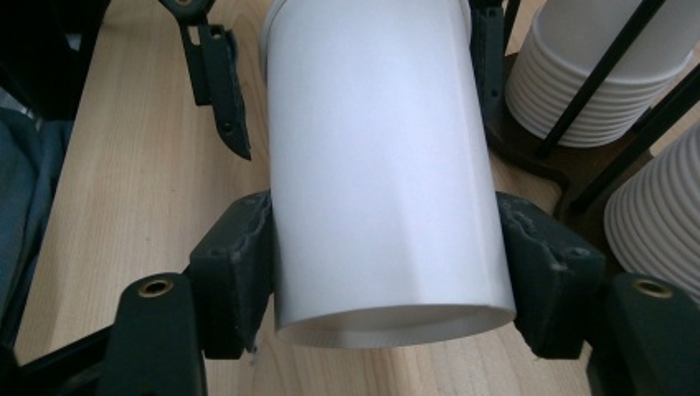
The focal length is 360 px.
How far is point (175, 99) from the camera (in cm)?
26.6
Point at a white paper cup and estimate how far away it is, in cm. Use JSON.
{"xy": [392, 269], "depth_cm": 6.8}
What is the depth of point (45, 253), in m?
0.207
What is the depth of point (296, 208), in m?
0.079
